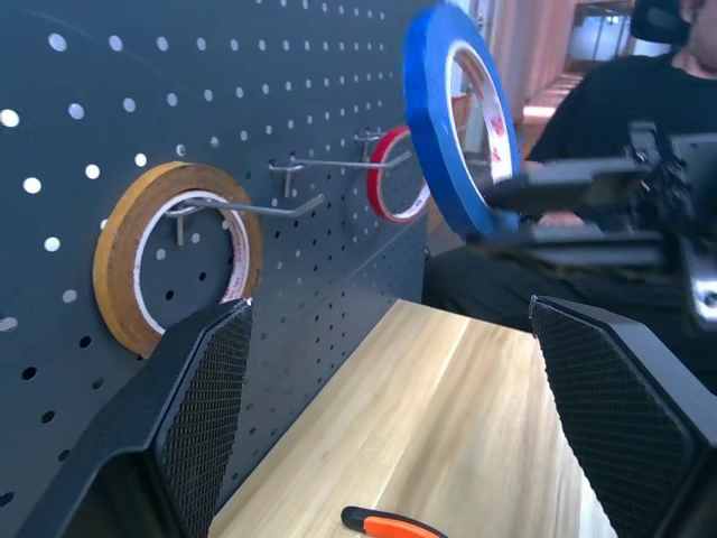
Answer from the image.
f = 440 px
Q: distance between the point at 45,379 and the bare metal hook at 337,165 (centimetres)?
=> 23.7 cm
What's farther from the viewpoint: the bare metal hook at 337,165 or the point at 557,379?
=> the bare metal hook at 337,165
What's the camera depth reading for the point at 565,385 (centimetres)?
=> 9.2 cm
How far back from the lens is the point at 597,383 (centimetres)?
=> 7.8 cm
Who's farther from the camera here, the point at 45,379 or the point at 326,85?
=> the point at 326,85
